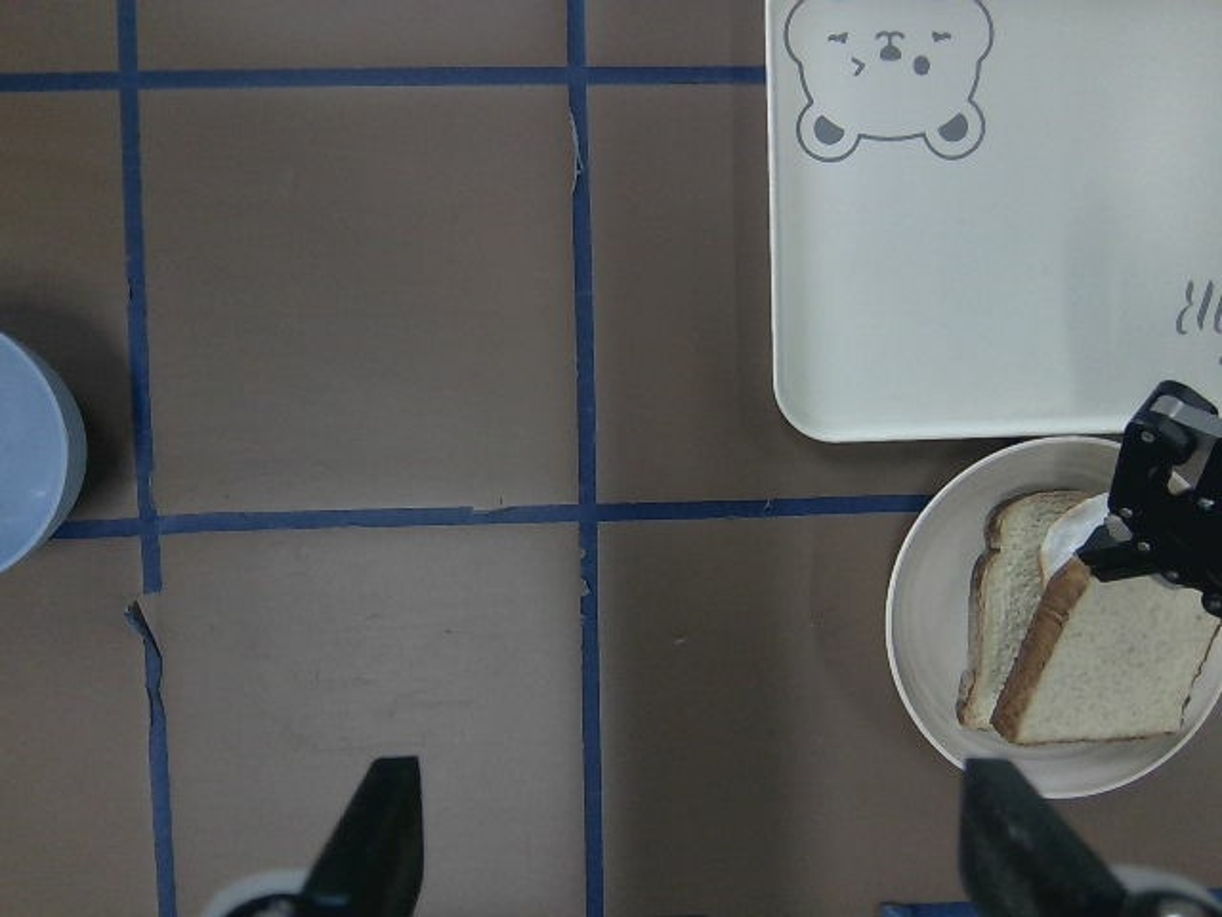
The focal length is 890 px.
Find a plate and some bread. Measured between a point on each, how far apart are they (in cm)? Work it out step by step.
Plate: pixel (930, 577), depth ~ 50.0 cm
Bread: pixel (1007, 583), depth ~ 48.8 cm
Difference in the image plane ~ 3.8 cm
Depth difference = 50.0 - 48.8 = 1.2 cm
Distance = sqrt(difference in the image plane**2 + depth difference**2) = sqrt(3.8**2 + 1.2**2) = 4.0 cm
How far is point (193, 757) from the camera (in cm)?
49.2
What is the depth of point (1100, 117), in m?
0.495
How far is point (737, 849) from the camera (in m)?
0.507
